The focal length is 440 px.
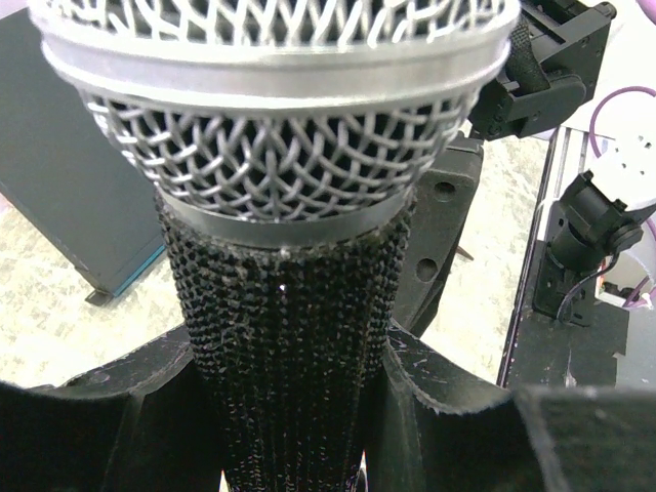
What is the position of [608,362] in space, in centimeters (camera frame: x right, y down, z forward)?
(32.6, 13.6, 51.7)

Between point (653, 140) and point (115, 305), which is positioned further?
point (115, 305)

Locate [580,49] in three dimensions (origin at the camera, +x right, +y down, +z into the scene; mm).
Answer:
(136, -106, 239)

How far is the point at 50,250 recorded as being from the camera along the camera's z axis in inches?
23.25

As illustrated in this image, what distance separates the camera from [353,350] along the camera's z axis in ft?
0.250

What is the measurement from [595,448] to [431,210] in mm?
136

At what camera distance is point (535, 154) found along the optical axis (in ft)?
2.413

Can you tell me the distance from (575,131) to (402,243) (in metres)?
0.834

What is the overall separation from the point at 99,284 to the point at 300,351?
52.1 centimetres

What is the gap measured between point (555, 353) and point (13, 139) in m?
0.633

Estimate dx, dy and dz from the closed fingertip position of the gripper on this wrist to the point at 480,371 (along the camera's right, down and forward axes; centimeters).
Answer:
(18.5, 12.6, 36.3)

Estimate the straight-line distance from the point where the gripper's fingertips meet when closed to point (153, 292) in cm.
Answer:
46.4

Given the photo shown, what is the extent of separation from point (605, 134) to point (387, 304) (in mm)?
844

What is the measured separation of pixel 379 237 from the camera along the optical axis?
0.067 m

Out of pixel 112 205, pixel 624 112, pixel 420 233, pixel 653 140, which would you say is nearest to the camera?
pixel 420 233

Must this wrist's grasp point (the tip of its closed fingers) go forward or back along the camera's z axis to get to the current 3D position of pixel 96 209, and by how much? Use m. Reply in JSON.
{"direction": "forward", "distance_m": 0.353}

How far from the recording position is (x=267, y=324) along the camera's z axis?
68 mm

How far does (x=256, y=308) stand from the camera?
6.7 centimetres

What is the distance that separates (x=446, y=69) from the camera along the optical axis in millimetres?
50

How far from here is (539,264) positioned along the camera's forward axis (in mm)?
595

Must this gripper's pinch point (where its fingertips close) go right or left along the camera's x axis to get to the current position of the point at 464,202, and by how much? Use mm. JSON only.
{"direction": "right", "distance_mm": 59}

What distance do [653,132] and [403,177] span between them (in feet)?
1.584

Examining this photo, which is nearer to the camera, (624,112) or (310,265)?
(310,265)

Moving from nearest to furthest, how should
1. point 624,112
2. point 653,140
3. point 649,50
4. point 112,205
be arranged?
point 653,140, point 112,205, point 649,50, point 624,112

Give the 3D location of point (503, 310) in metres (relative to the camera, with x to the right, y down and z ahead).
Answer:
(0.220, 0.081, 0.559)

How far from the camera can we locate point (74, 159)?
0.478 meters
